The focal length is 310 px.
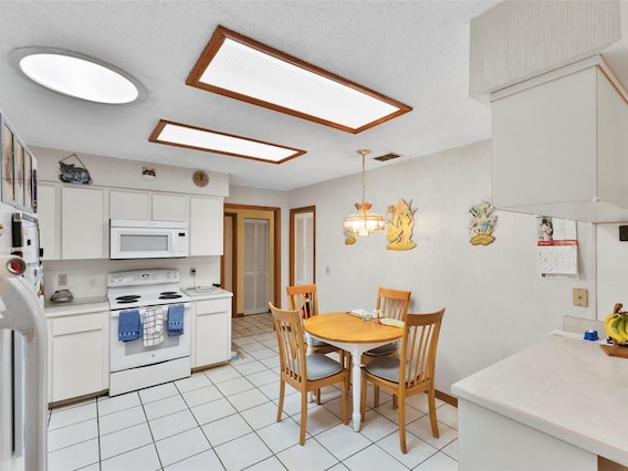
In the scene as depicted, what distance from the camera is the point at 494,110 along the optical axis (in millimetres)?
1274

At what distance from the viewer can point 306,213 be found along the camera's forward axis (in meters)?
5.02

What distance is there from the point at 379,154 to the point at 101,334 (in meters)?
3.22

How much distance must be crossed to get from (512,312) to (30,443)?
2.87 meters

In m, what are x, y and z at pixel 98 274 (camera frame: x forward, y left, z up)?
(3.44, 2.36, -0.43)

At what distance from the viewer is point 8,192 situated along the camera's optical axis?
2.83 ft

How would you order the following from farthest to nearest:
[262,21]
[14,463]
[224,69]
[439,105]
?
[439,105] > [224,69] > [262,21] > [14,463]

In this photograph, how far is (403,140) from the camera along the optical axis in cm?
271

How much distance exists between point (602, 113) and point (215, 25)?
1457 mm

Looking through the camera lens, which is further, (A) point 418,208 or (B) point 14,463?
(A) point 418,208

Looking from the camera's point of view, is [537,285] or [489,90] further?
[537,285]

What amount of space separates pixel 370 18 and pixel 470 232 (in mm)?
2125

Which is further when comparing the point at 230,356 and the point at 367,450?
the point at 230,356

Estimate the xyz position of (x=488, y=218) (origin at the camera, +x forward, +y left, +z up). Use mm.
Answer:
(2670, -1490, 147)

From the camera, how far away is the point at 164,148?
301 centimetres

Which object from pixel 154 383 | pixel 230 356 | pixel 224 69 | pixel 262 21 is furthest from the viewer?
pixel 230 356

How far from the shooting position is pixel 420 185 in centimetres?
322

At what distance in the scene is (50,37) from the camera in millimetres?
1342

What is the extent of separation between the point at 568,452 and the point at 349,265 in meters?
3.11

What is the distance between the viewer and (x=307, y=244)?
16.5ft

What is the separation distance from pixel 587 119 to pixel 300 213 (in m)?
4.29

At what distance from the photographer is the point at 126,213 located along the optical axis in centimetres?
340

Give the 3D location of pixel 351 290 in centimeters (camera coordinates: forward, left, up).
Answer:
(407, -48, -71)
